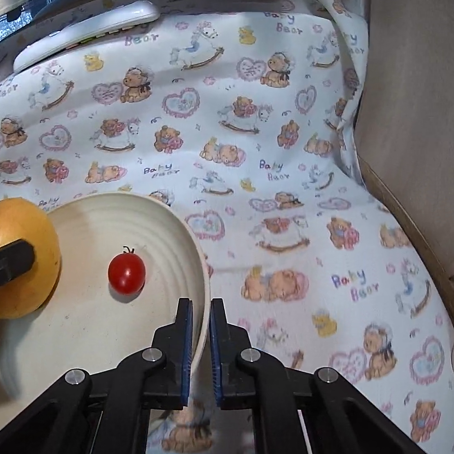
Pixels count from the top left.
[request] Is the width of the cherry tomato near (128, 266) above 6 cm?
[reply] no
[request] I'm trying to tell which is farther from the camera, the apple near (7, 220) or the plate near (87, 329). Tell me briefly.
[reply] That would be the plate.
[request] I need the actual distance from the plate near (87, 329) to the cherry tomato near (128, 266), not the on-screen one. Tell me briefly.
[reply] My estimate is 5.1 cm.
